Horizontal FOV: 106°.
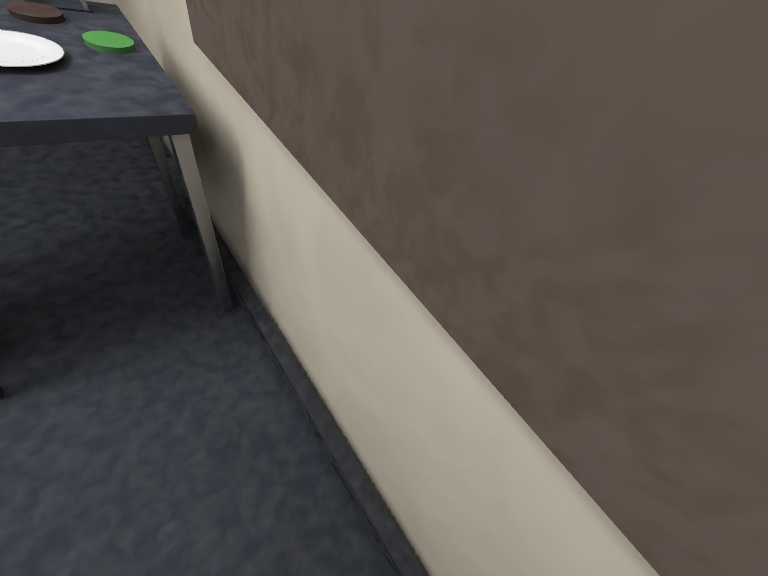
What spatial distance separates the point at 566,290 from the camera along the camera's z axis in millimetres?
212

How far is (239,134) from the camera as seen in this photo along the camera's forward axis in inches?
26.32

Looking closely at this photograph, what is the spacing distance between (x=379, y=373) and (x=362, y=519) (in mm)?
638

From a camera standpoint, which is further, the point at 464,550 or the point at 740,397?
the point at 464,550

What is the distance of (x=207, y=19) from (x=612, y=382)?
0.792 meters

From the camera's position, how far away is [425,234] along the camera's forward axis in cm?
30.1

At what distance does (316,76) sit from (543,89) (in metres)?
0.273

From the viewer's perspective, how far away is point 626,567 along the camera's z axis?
285 mm

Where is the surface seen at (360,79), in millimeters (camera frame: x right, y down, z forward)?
(-23, -208, 292)

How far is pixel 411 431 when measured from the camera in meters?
0.543

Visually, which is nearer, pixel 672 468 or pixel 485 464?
pixel 672 468

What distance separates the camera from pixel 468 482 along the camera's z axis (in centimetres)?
45.3

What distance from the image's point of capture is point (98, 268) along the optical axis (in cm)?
115.1

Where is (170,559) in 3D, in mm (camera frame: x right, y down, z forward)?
(-542, 690, 744)

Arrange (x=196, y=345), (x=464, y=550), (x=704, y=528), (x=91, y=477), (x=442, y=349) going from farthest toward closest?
(x=196, y=345) → (x=91, y=477) → (x=464, y=550) → (x=442, y=349) → (x=704, y=528)

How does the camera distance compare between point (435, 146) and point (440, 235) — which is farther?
point (440, 235)

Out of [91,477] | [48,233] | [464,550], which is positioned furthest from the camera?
[48,233]

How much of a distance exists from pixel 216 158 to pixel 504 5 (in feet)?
3.134

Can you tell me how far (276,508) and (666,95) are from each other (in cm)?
112.1

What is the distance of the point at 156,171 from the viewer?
154.6 cm

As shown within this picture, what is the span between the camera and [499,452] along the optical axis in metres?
0.369

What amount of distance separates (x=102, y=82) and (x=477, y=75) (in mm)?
758

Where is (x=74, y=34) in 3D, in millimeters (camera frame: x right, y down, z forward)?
(-690, -565, 653)
